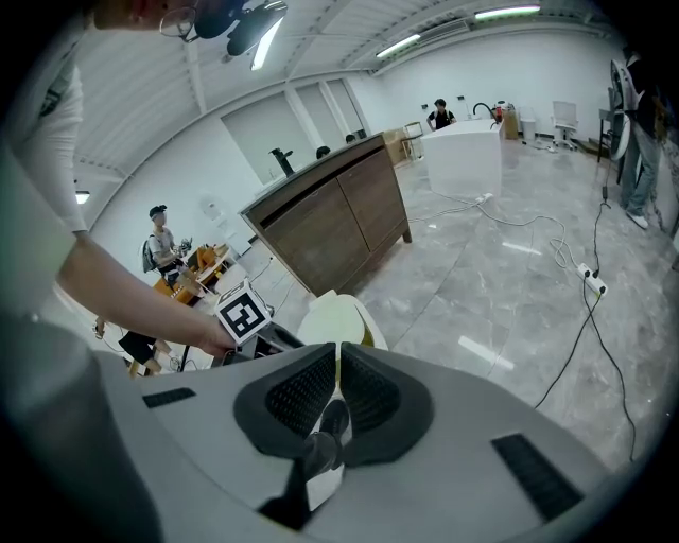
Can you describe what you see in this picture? A wide fisheye view of a bright white room with a shiny grey floor, showing a gripper with black fingers in front, a brown wooden cabinet, a white table, cables and several people.
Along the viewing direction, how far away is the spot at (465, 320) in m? roughly 0.607 m
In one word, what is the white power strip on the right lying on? Floor
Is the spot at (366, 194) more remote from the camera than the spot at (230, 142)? no
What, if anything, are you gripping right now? Nothing that I can clearly see.
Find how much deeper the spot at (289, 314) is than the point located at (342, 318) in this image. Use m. roughly 0.710 m
